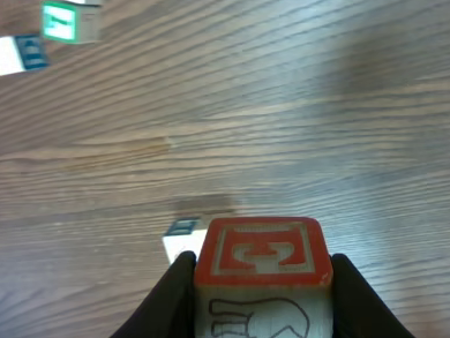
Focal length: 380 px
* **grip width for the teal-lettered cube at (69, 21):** 2.9 cm.
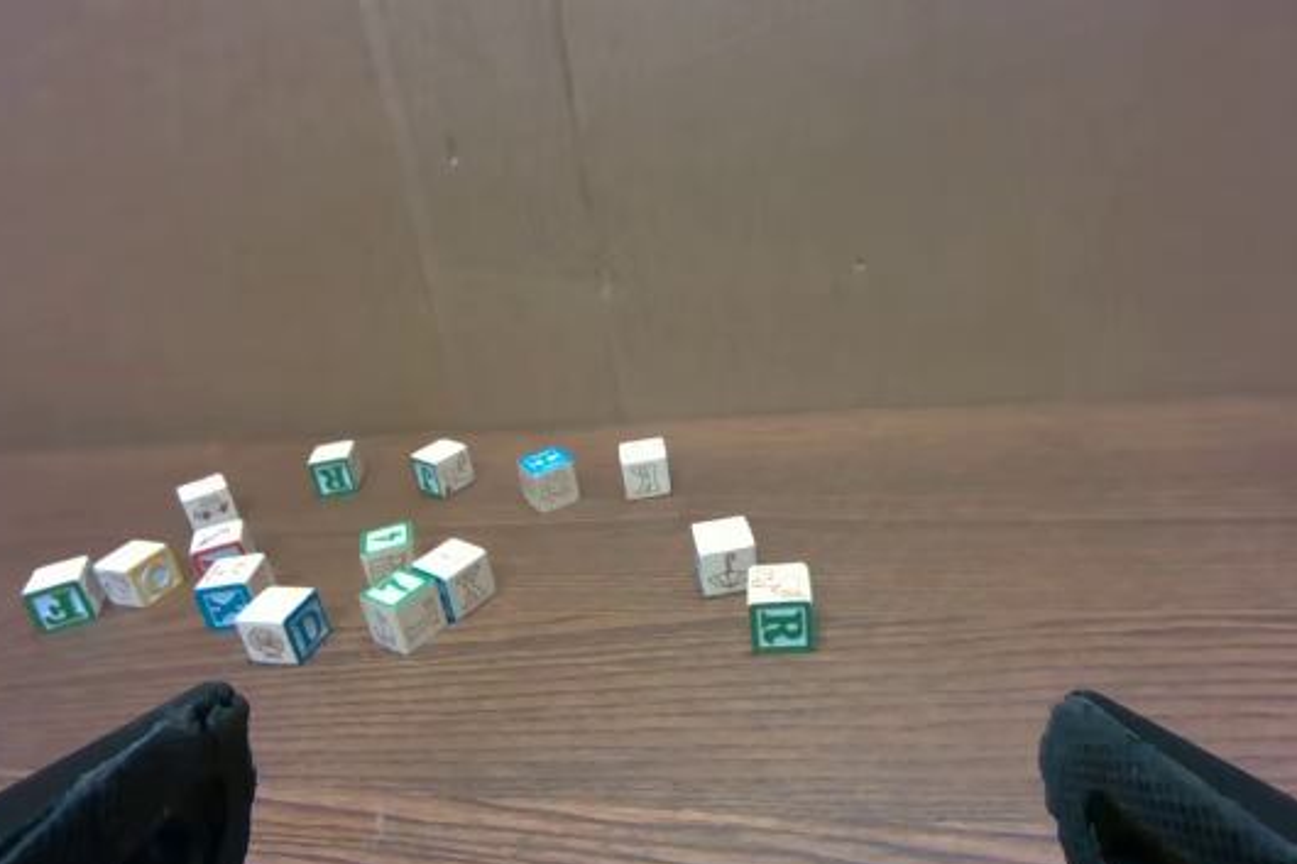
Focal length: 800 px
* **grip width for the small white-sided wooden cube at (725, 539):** 3.1 cm.
